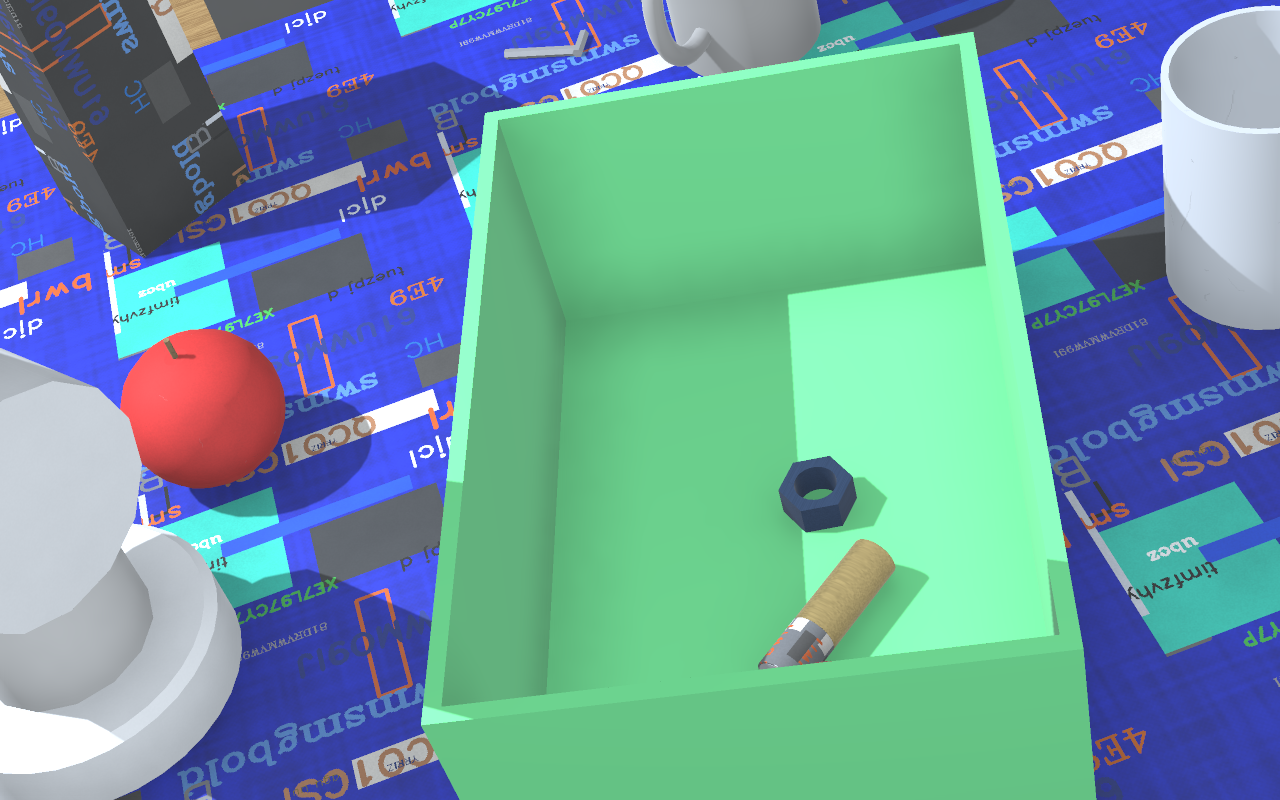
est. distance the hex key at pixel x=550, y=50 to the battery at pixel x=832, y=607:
0.418 m
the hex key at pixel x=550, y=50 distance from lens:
1.025 m
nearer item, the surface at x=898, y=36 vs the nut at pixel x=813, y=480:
the nut at pixel x=813, y=480
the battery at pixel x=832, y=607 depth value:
0.720 m
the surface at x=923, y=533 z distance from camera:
0.756 m
